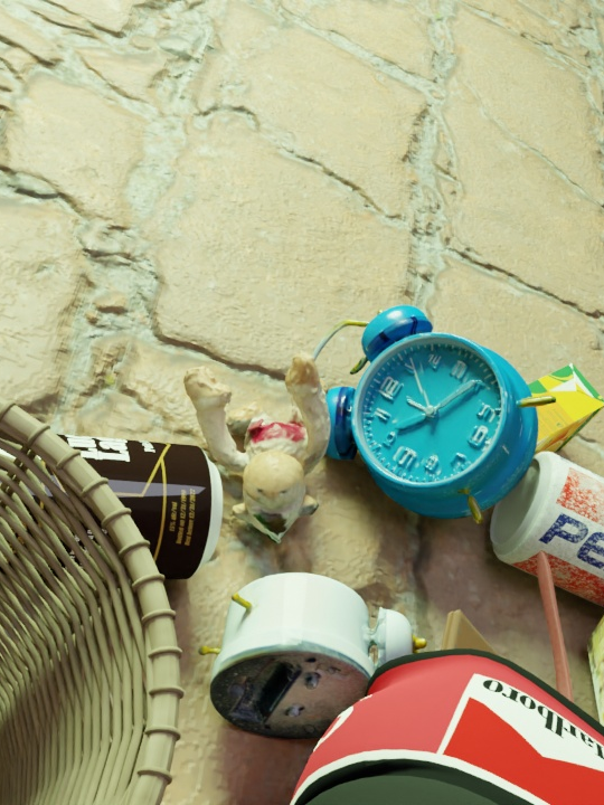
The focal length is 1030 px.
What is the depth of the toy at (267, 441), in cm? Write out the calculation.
Edge pixels: (293, 358), (293, 525)
Actual size ≈ 9.9 cm
Apparent size = 525 - 358 = 167 px
Depth = focal length · actual size / apparent size = 1030 · 9.9 / 167 = 61.1 cm
